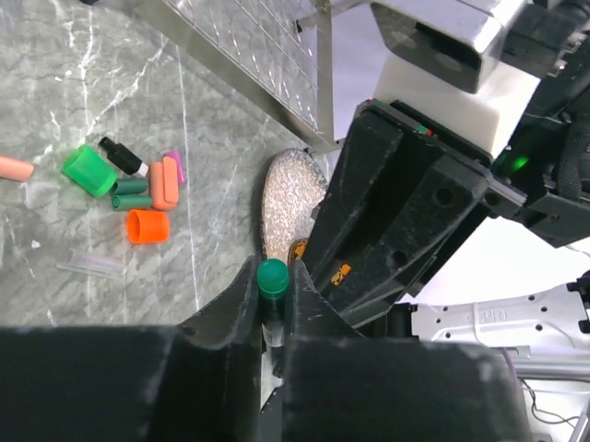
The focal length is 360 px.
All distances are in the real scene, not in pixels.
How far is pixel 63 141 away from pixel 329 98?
17.83 inches

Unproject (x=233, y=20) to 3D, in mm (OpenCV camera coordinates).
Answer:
(-81, -274, 484)

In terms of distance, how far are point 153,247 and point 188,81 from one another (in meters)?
0.19

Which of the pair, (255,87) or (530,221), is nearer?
(530,221)

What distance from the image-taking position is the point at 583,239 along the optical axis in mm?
225

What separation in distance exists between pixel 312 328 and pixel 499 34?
9.9cm

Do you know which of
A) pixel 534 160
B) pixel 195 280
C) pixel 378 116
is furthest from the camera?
pixel 195 280

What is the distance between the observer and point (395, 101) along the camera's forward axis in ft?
0.50

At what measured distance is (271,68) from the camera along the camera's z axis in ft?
1.84

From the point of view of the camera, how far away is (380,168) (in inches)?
5.85

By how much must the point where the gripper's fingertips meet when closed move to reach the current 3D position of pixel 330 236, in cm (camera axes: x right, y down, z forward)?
(2.3, -1.2, 1.5)

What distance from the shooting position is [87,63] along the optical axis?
0.28 m

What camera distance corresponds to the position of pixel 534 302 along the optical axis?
0.42 m

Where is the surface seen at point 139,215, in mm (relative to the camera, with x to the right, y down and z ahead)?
(-122, -6, 284)

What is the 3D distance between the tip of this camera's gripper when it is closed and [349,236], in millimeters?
39

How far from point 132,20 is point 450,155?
32.2 centimetres

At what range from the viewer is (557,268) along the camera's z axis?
672 mm

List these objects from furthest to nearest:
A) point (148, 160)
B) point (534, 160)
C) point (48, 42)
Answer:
1. point (148, 160)
2. point (48, 42)
3. point (534, 160)

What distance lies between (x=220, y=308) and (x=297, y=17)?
28.57 inches

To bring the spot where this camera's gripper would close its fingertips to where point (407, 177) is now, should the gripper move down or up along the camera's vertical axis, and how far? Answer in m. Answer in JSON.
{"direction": "up", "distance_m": 0.037}

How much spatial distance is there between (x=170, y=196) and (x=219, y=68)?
162 mm

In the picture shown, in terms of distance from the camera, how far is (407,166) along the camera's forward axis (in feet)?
0.49

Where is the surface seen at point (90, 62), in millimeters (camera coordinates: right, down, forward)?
(-160, -127, 282)

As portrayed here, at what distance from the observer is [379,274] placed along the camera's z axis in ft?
0.51

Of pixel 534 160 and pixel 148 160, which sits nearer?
pixel 534 160

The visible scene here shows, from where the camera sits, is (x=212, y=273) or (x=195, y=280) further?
(x=212, y=273)

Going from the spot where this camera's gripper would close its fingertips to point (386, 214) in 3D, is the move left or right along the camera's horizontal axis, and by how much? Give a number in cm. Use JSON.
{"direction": "right", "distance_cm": 4.8}
